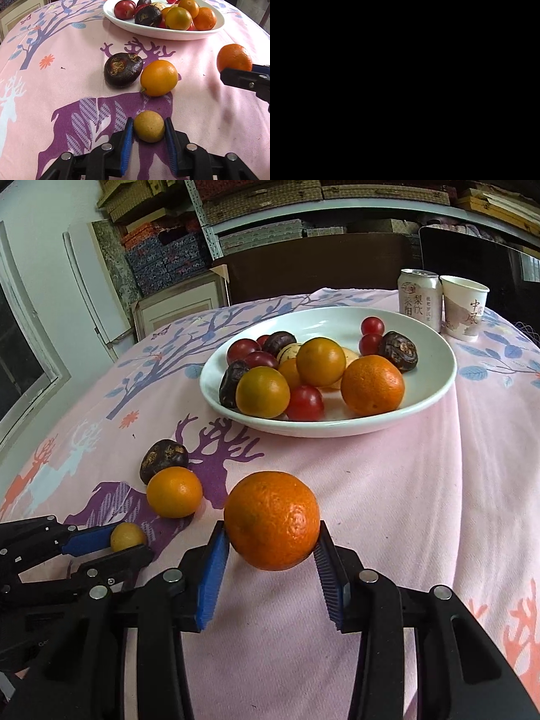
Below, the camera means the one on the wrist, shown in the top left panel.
the small yellow-brown round fruit at (x=149, y=129) width (real): 0.027 m
the small yellow-brown round fruit at (x=149, y=129) depth: 0.106 m
